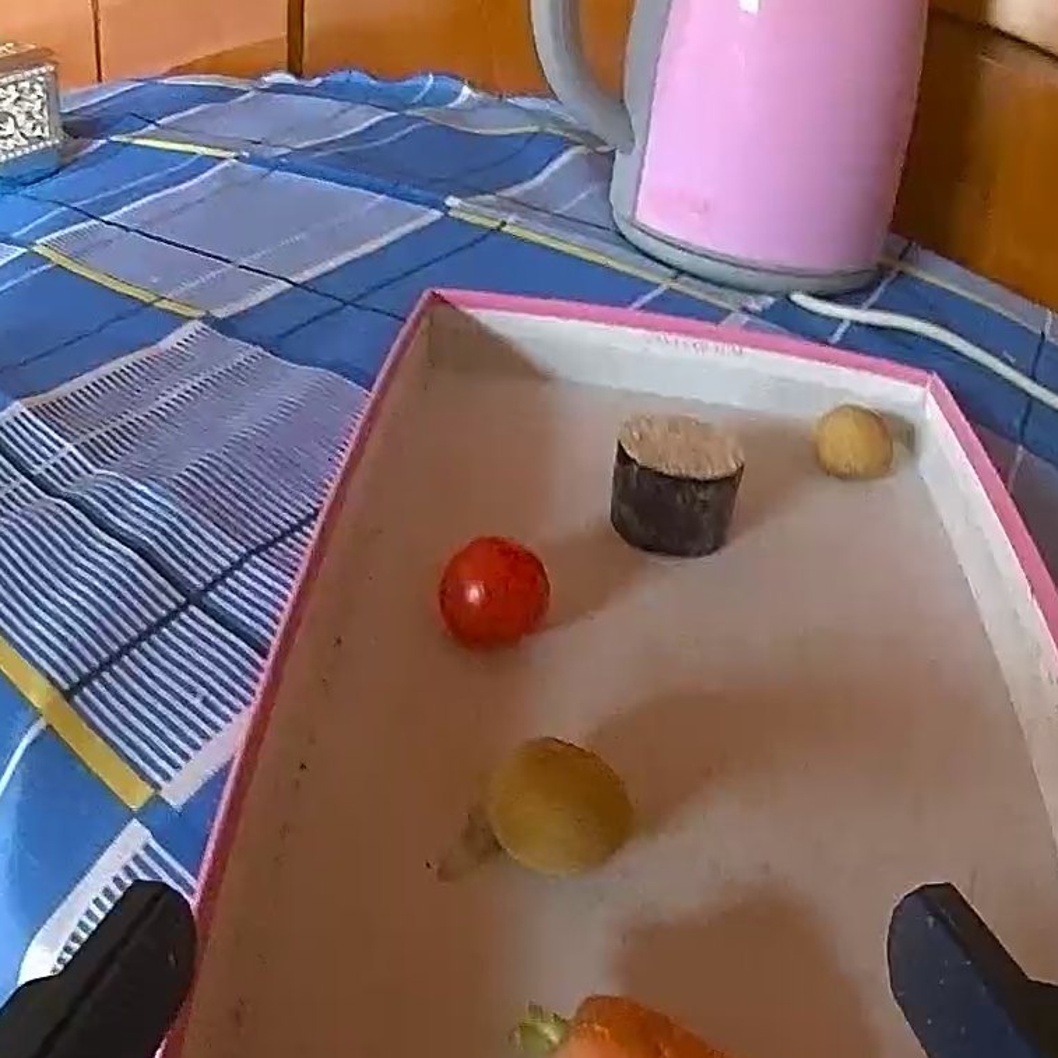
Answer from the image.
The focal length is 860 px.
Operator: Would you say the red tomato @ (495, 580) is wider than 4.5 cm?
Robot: nope
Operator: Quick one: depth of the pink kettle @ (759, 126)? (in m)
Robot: ~0.314 m
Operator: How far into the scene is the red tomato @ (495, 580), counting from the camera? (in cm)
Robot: ~18.9 cm
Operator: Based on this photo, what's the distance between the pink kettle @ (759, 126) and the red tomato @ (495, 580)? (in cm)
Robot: ~26.3 cm
